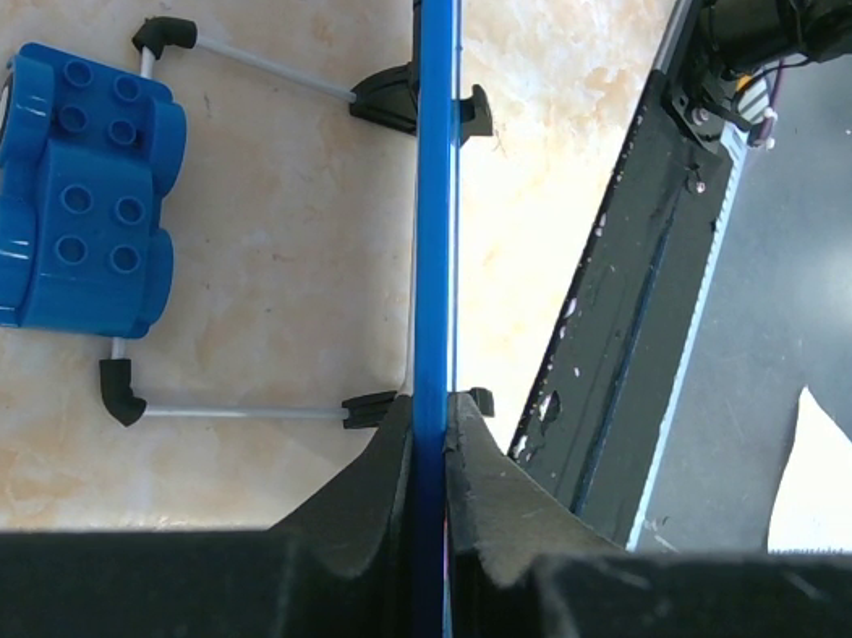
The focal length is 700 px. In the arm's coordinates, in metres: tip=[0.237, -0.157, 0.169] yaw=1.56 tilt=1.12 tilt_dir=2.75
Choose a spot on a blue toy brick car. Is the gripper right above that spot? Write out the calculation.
Blue toy brick car: pixel (75, 248)
Where the gripper would land: (188, 408)
Offset right in the image ≈ -0.051 m
Offset up in the image ≈ 0.049 m
Image right, in the arm's axes = (cos(yaw), sin(yaw)) = (cos(1.56), sin(1.56)) = (0.011, 1.000)
Image up, in the arm's axes = (-sin(yaw), cos(yaw)) = (-1.000, 0.011)
Move = offset right × image right + offset up × image up = -0.051 × (0.011, 1.000) + 0.049 × (-1.000, 0.011) = (-0.050, -0.050) m
New position = tip + move = (0.237, -0.157) + (-0.050, -0.050) = (0.187, -0.207) m
Distance to move = √((-0.050)² + (-0.050)²) = 0.071 m
Lined up (within 0.02 m)? 0.071 ≥ 0.02, so no
